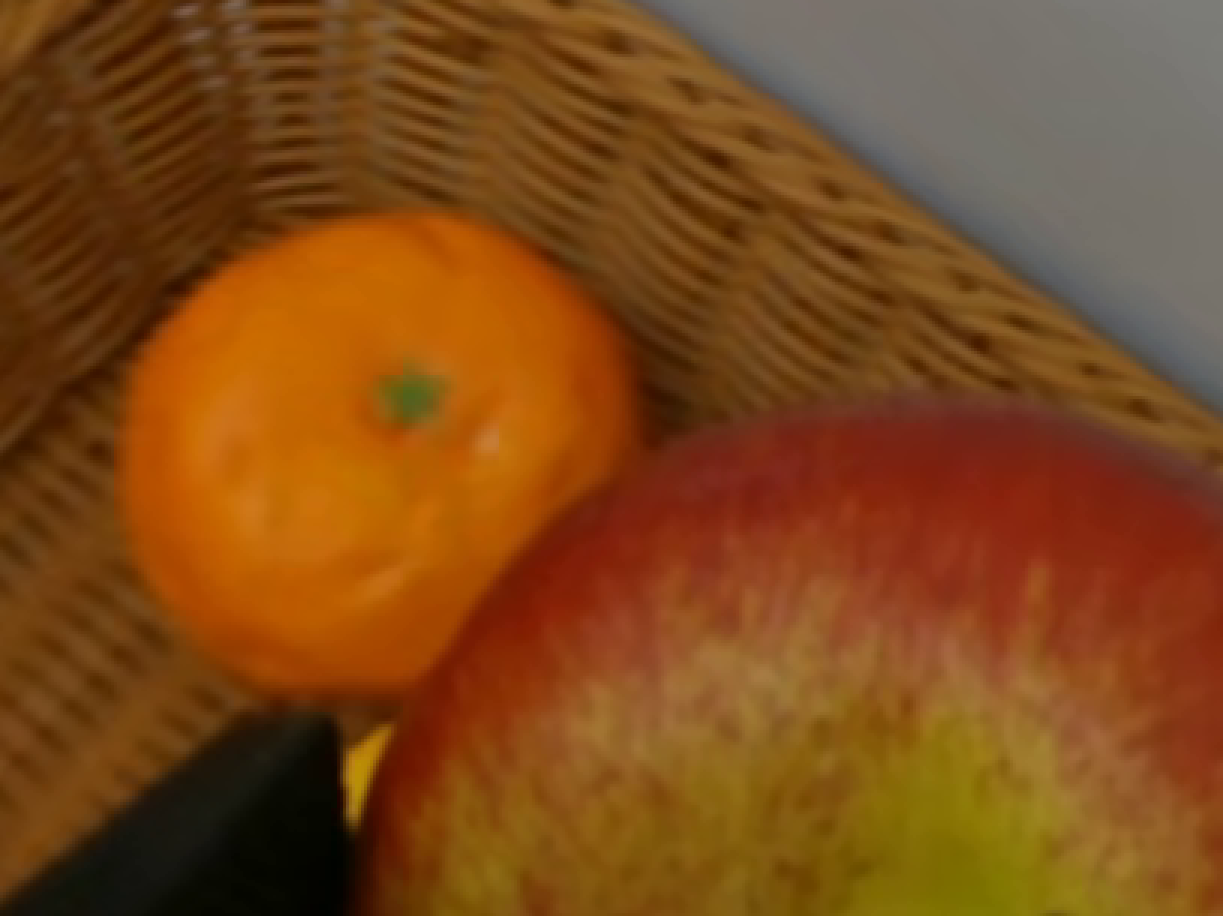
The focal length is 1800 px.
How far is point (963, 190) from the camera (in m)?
0.294
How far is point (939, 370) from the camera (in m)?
0.290
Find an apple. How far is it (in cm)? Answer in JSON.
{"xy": [930, 779], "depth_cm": 9.9}
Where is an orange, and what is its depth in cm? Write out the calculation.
Location: (374, 448)
Endpoints: (172, 622), (532, 252)
Apparent size = sqrt((532 - 172)^2 + (622 - 252)^2) = 516 px
Physical size: about 7.2 cm
Depth = focal length * physical size / apparent size = 1800 * 7.2 / 516 = 25.1 cm
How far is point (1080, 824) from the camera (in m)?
0.098
